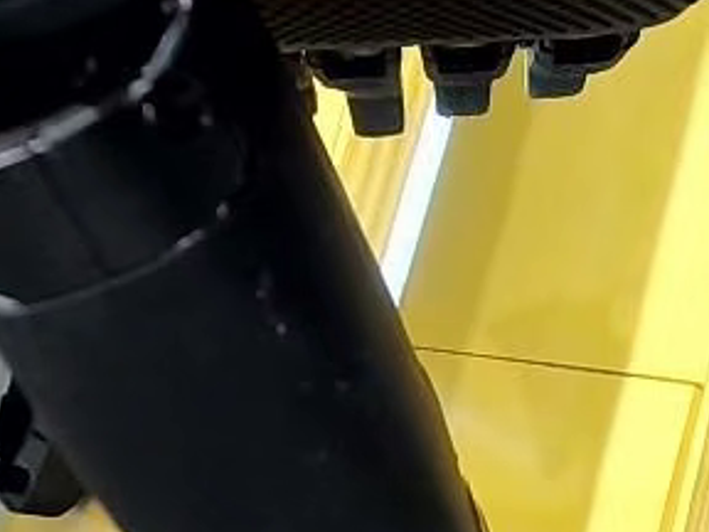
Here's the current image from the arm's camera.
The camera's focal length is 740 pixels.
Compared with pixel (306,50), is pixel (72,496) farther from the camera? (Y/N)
Y

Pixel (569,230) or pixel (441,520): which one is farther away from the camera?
pixel (569,230)

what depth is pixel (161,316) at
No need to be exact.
about 58 millimeters

